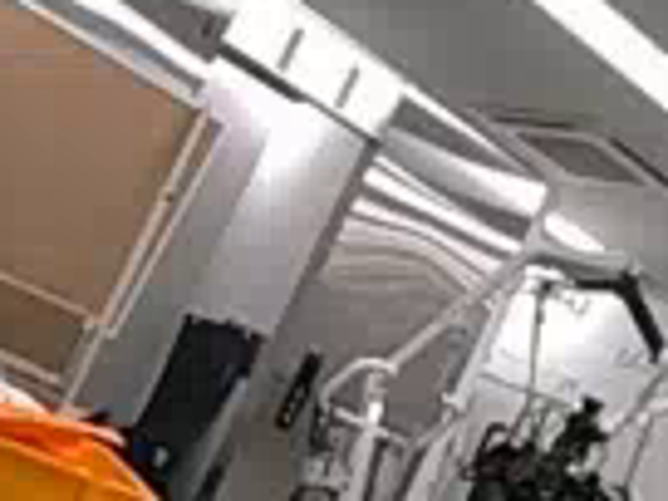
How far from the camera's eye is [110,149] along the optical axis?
3851mm

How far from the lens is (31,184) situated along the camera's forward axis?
3675 millimetres

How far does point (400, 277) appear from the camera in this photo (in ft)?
18.59

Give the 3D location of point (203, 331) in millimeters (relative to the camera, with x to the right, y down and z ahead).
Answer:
(-695, 418, 5534)

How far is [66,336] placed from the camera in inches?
150.80

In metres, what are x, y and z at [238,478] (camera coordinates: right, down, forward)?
(-0.483, 1.099, 5.189)

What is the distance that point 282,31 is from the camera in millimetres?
4958

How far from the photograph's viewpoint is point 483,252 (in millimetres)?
5947

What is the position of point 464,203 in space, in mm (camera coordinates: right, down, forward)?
(665, -257, 5897)

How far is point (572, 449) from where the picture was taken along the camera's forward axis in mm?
3026

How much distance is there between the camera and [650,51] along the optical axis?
4.13 metres

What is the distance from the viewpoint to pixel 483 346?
526.2 centimetres
